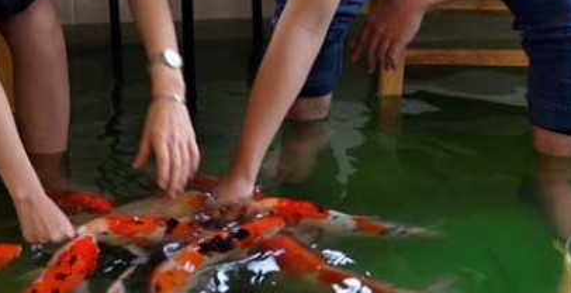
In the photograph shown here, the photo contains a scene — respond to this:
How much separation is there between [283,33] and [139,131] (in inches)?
28.5

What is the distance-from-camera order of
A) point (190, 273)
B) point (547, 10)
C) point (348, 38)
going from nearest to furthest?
1. point (190, 273)
2. point (547, 10)
3. point (348, 38)

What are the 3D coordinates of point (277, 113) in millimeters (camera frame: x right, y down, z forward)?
(-15, -62, 2546)

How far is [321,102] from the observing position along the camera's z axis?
3170 mm

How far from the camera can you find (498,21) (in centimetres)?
399

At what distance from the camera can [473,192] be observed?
9.27 feet

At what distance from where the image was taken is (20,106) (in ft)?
9.45

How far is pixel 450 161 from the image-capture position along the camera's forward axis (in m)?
2.99

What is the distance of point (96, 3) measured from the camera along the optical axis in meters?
3.99

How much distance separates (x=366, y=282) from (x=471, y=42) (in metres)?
1.59

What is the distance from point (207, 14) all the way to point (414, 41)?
0.64 m

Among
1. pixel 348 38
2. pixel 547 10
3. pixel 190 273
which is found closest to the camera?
pixel 190 273

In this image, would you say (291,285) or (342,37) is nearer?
(291,285)

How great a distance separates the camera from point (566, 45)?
9.36ft

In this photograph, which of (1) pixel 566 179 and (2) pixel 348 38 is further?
(2) pixel 348 38

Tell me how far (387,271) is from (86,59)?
1485 mm

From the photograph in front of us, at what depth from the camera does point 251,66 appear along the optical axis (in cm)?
363

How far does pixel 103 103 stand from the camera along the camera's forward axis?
131 inches

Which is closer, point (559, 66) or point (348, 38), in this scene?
point (559, 66)

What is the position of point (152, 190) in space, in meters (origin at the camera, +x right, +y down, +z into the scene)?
(-0.27, 0.09, 2.75)

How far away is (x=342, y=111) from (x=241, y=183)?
2.55ft

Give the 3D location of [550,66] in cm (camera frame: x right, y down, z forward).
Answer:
(56, -17, 288)

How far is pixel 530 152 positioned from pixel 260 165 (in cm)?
63
